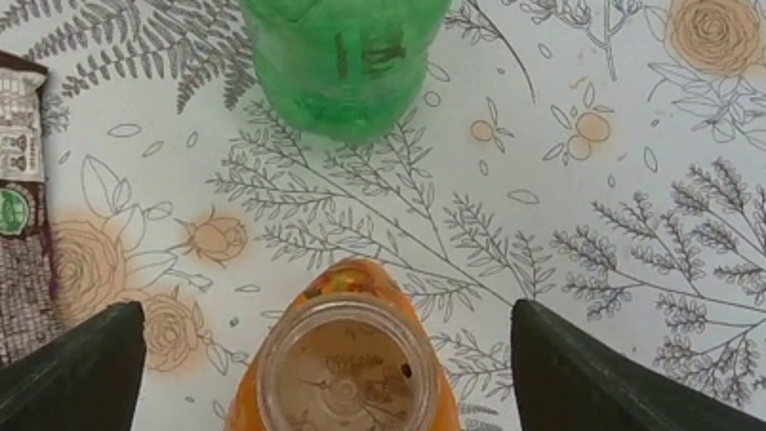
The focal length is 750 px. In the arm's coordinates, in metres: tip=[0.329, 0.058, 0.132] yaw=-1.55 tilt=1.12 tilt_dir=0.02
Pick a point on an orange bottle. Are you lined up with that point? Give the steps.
Orange bottle: at (342, 410)
Where the gripper would land, going straight down: (325, 329)
Gap right in the picture ≈ 0.004 m
Gap up in the picture ≈ -0.017 m
Picture right, in the arm's axes = (cos(yaw), sin(yaw)) = (cos(-1.55), sin(-1.55)) = (0.021, -1.000)
Picture up, in the arm's axes = (-sin(yaw), cos(yaw)) = (1.000, 0.021)
Move = gap right * picture right + gap up * picture up = 0.004 * (0.021, -1.000) + (-0.017) * (1.000, 0.021) = (-0.017, -0.004) m
Target = tip + move = (0.329, 0.058) + (-0.017, -0.004) = (0.312, 0.054) m
Distance to move = sqrt((-0.017)^2 + (-0.004)^2) = 0.017 m
Lined up (within 0.02 m)? 0.017 < 0.02, so yes
